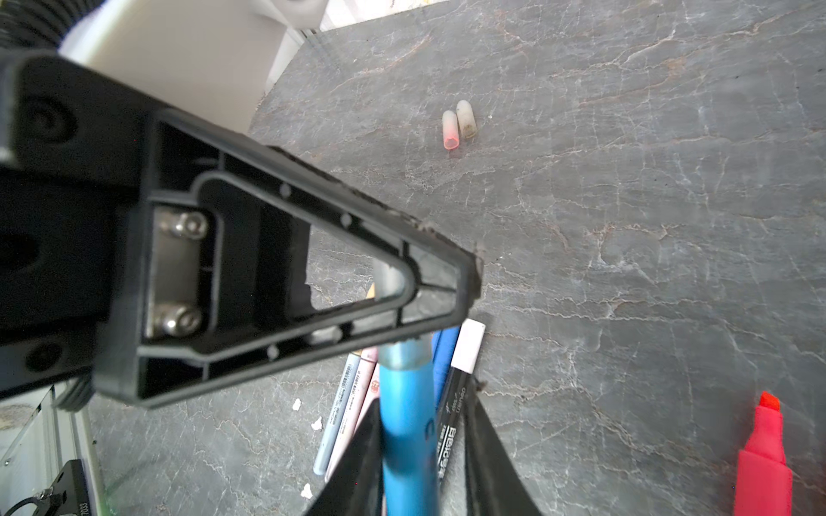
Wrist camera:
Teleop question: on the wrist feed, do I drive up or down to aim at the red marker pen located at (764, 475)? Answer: Down.
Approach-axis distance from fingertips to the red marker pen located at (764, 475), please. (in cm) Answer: 0.7 cm.
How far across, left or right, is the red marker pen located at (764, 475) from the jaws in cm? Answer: Right 14.1 cm.
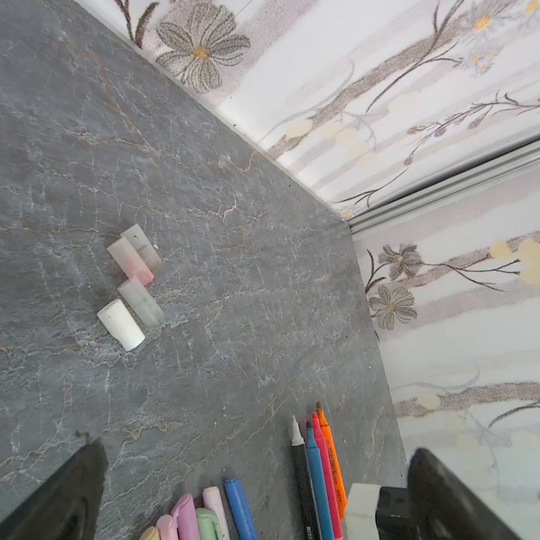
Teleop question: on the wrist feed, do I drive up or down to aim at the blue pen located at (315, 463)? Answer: Down.
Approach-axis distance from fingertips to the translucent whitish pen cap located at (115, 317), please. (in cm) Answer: 12.0 cm.
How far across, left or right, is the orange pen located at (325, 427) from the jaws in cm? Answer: Right 8.5 cm.
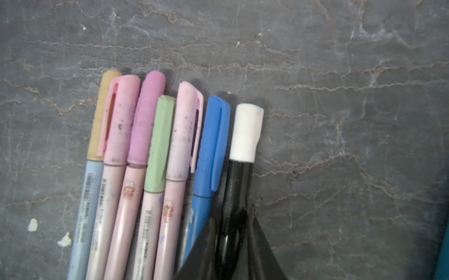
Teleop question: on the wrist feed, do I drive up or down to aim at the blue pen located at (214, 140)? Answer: Up.
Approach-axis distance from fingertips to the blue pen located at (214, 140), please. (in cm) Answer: 1.9 cm.
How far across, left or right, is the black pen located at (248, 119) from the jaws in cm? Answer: Right 1.1 cm.
